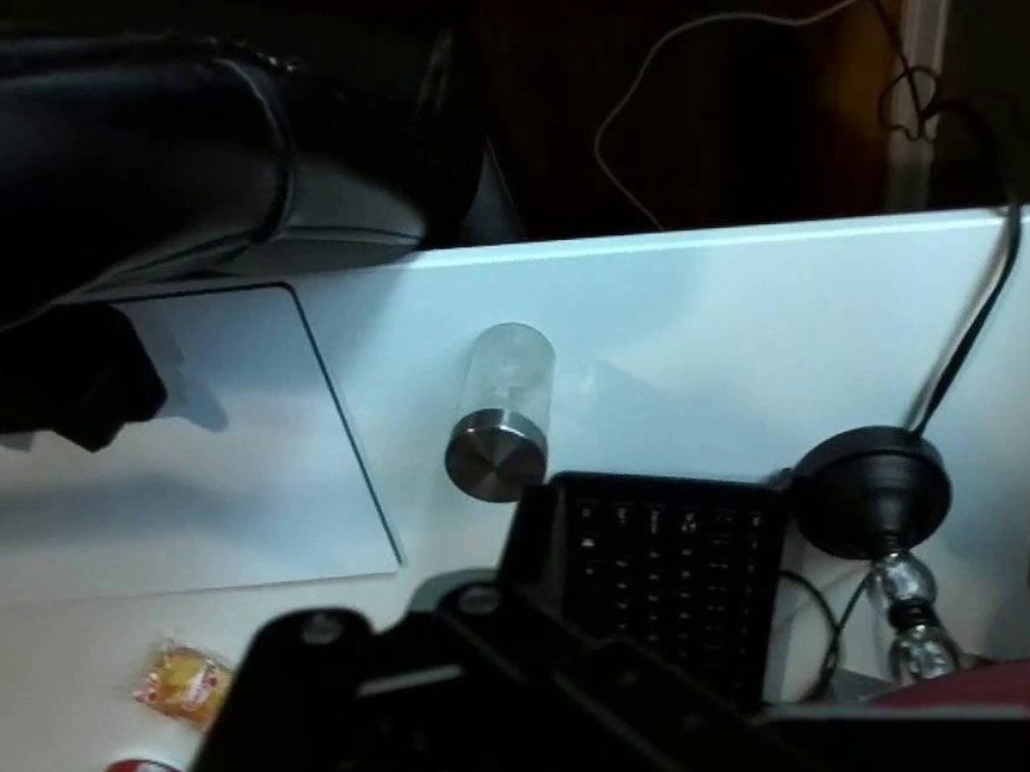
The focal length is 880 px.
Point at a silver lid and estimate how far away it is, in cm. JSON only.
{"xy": [499, 451], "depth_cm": 37.6}
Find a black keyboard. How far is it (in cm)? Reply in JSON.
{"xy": [668, 541], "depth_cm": 50.1}
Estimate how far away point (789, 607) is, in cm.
57.1
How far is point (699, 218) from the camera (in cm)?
109.9
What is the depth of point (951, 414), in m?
0.45
